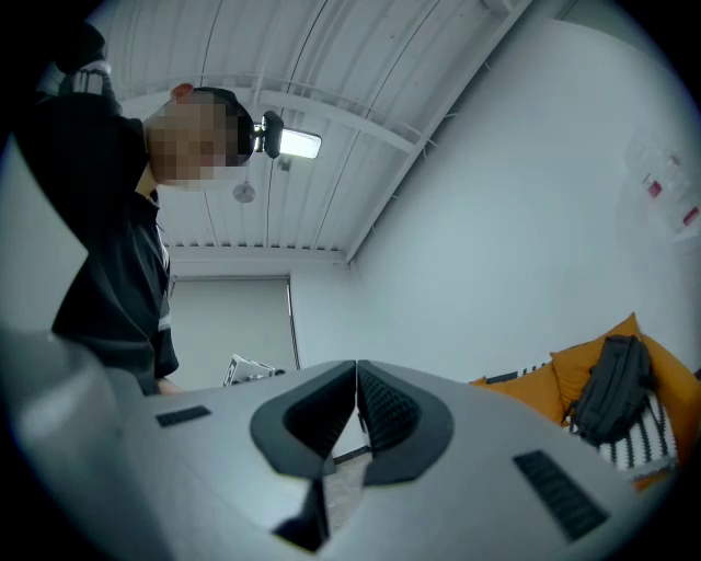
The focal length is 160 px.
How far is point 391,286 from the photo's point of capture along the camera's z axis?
1.94 m

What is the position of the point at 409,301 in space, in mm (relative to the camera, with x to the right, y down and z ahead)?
(581, 241, 1701)

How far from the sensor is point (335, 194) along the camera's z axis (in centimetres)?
182.5

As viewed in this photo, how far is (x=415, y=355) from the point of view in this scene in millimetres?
1597

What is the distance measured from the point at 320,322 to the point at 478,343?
1.71 meters

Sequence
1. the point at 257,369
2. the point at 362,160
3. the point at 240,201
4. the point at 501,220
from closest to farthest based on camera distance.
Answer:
the point at 257,369
the point at 501,220
the point at 240,201
the point at 362,160

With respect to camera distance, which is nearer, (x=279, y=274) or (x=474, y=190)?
(x=474, y=190)

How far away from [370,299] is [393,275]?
563 millimetres

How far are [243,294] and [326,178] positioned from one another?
6.174ft

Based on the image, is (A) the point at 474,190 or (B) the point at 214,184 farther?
(B) the point at 214,184

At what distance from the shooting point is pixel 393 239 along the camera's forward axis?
190.4 cm

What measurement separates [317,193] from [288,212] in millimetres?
420

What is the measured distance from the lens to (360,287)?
8.231ft

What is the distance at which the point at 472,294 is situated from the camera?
1125 mm

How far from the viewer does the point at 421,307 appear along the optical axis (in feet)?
5.13

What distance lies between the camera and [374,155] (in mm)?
1502

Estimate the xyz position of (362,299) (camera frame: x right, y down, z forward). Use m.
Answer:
(0.115, 0.305, 2.445)

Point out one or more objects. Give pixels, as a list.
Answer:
- backpack [608, 391]
